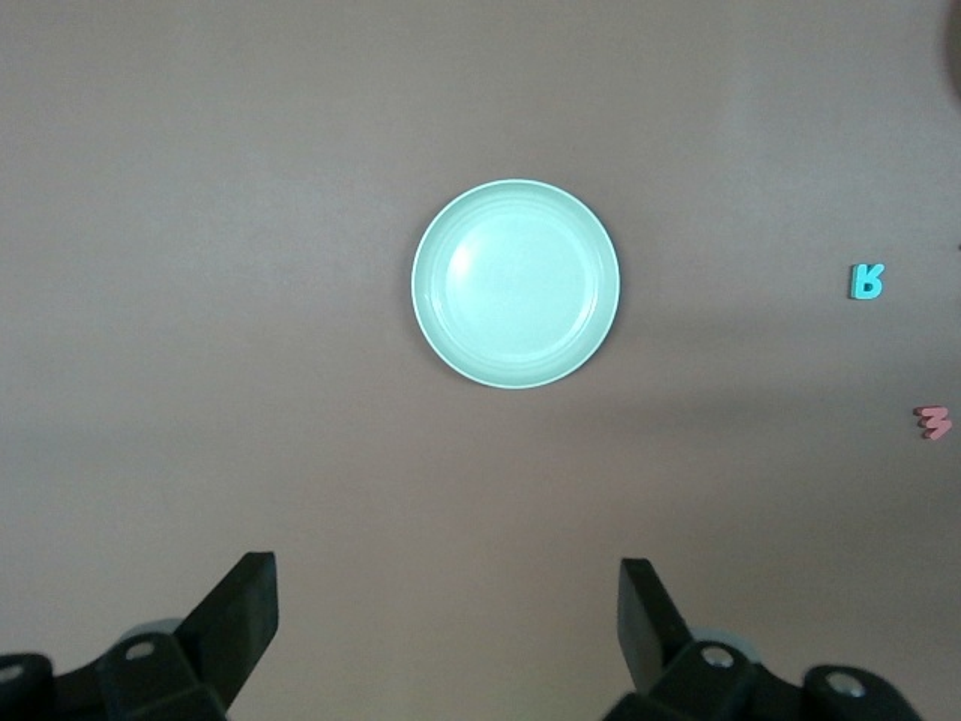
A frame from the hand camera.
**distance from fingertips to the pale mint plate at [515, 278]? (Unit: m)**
About 0.443 m.

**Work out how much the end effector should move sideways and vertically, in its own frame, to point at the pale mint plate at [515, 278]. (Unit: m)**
0.040 m right, 0.113 m up.

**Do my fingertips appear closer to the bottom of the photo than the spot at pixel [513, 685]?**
No.

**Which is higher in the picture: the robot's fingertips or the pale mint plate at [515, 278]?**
The pale mint plate at [515, 278].

